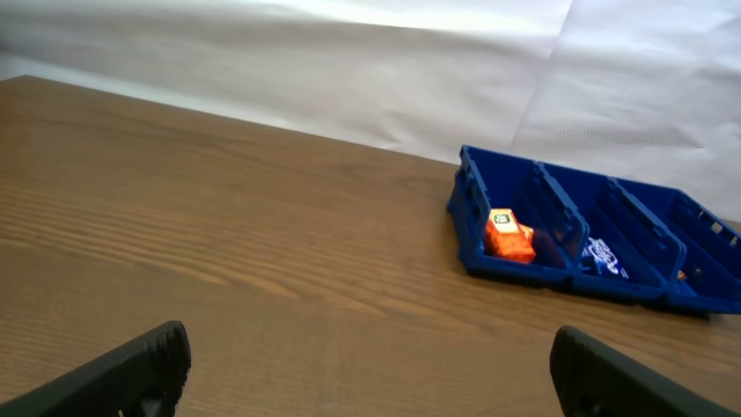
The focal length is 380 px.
Question: What's the spacing between the jaw tips and the blue three-compartment tray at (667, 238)?
Answer: The gap is 40.9 cm.

